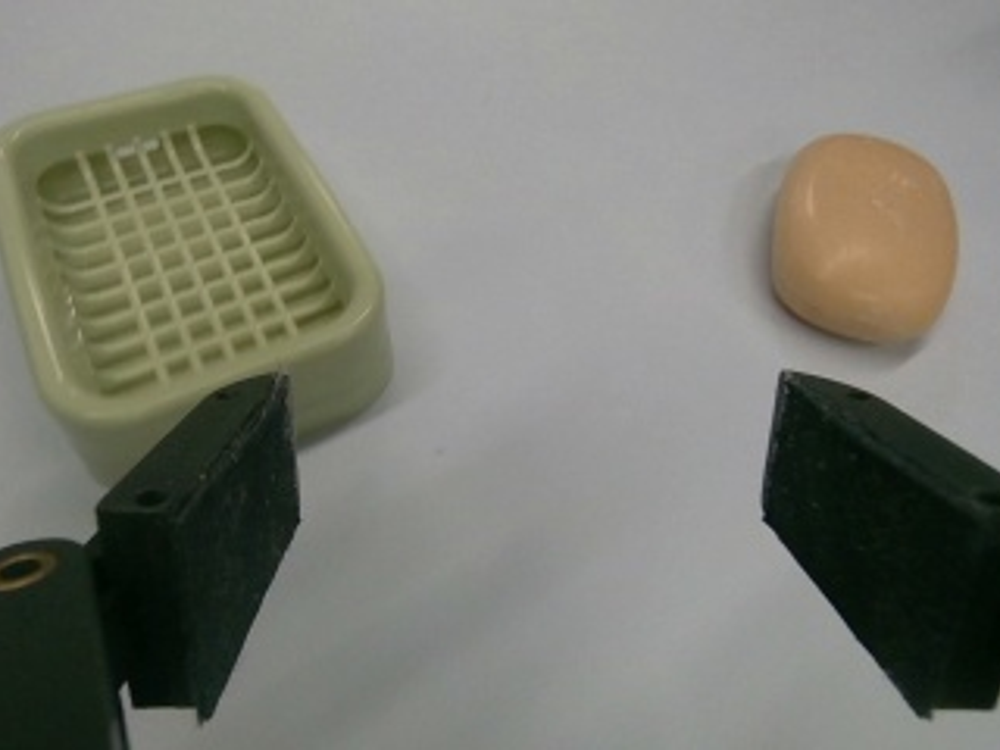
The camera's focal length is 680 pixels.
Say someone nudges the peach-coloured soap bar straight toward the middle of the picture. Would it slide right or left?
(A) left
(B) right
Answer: A
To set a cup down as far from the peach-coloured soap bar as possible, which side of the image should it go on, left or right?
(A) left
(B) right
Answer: A
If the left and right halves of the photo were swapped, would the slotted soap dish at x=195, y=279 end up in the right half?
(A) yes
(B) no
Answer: A
